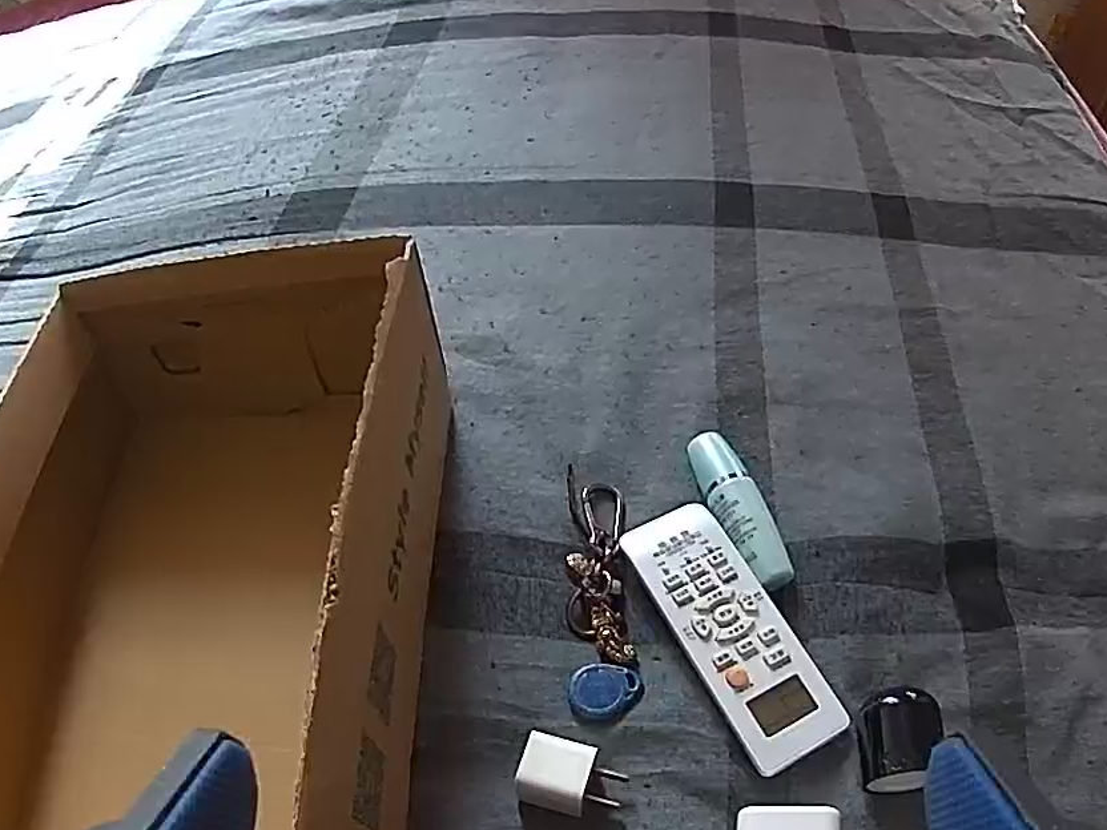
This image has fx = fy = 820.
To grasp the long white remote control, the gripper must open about 5 cm.
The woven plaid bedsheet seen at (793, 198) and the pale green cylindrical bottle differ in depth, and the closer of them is the pale green cylindrical bottle.
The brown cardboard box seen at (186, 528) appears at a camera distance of 41 cm.
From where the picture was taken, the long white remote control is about 35 cm away.
